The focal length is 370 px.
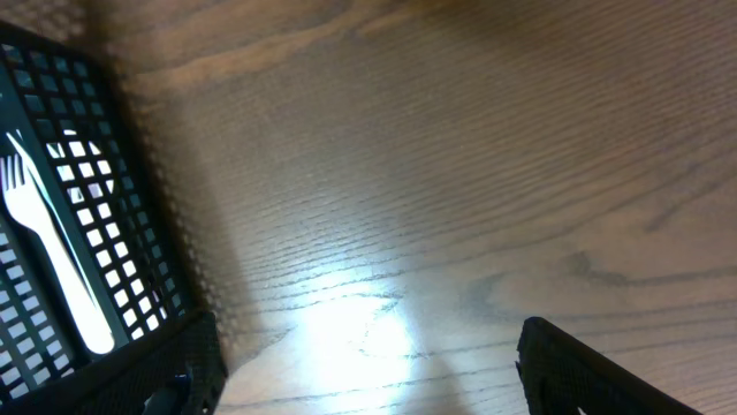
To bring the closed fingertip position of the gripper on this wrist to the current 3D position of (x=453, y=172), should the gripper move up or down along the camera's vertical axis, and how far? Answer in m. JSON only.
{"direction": "up", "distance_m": 0.057}

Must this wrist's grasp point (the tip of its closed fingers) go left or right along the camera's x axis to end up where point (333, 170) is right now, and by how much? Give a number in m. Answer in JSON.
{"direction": "left", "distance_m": 0.021}

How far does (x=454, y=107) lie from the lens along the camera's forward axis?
0.24m

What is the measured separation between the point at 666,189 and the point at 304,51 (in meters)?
0.25

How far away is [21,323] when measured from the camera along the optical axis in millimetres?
255

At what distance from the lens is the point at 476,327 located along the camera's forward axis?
273 mm

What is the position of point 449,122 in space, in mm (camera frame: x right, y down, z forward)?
(55, -54, 242)

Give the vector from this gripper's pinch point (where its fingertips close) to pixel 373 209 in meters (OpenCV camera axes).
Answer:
(0.006, -0.033, 0.164)

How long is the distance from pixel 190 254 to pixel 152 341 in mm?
214

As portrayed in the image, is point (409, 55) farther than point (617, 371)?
Yes

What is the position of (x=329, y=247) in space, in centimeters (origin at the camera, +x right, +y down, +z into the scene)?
(-2.5, 2.9, 26.7)

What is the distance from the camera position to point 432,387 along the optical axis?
0.941 ft

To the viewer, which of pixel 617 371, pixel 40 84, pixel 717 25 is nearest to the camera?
pixel 617 371

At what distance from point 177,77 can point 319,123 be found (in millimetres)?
100

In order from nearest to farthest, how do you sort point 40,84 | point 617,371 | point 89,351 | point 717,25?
point 617,371
point 40,84
point 717,25
point 89,351

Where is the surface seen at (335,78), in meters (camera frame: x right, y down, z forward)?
(-0.019, -0.082, 0.241)

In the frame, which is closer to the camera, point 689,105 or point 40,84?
point 40,84

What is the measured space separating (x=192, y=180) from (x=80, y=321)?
0.14m

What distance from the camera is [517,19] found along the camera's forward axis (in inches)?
8.91

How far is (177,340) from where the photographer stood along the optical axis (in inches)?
3.17

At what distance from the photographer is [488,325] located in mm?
272

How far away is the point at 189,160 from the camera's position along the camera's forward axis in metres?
0.26

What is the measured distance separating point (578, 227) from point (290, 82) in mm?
216

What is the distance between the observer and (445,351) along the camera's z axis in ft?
0.92

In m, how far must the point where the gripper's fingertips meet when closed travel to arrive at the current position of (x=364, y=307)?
0.18

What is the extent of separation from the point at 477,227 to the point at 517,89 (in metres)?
0.09

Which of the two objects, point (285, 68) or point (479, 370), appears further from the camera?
point (479, 370)
